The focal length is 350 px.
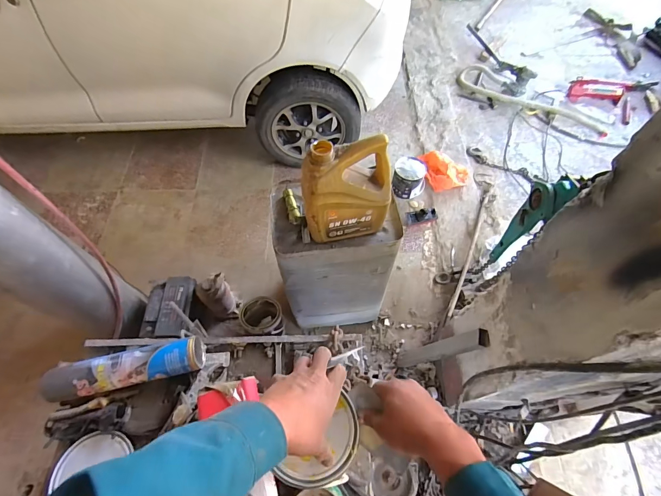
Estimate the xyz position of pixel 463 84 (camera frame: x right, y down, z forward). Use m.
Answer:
(0.859, -1.054, 2.258)

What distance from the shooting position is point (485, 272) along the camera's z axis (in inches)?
59.55

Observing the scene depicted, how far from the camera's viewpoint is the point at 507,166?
191.5cm

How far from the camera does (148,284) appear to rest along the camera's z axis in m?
1.578

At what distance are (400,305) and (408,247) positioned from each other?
0.944 ft

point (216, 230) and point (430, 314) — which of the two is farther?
point (216, 230)

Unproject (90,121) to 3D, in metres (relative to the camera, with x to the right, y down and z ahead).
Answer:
(-1.089, -0.575, 1.589)

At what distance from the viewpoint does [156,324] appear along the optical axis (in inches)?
51.00

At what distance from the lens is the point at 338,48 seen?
1352 mm

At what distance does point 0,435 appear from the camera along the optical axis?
1.249m

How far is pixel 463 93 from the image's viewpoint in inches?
87.87

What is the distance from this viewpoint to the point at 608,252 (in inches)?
20.80

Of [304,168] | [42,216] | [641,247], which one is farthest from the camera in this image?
[42,216]

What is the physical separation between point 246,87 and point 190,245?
2.525 feet

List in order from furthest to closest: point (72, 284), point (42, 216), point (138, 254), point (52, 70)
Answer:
1. point (138, 254)
2. point (52, 70)
3. point (72, 284)
4. point (42, 216)

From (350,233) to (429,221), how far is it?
2.972 feet

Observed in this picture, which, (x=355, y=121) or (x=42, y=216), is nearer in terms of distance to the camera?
(x=42, y=216)

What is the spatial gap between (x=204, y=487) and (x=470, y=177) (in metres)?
1.838

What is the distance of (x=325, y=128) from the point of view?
170.9 cm

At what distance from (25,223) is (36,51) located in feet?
2.807

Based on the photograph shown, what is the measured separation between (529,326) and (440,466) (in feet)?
1.529

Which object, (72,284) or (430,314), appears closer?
(72,284)

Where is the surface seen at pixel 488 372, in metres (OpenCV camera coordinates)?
(0.406, 0.319, 0.899)
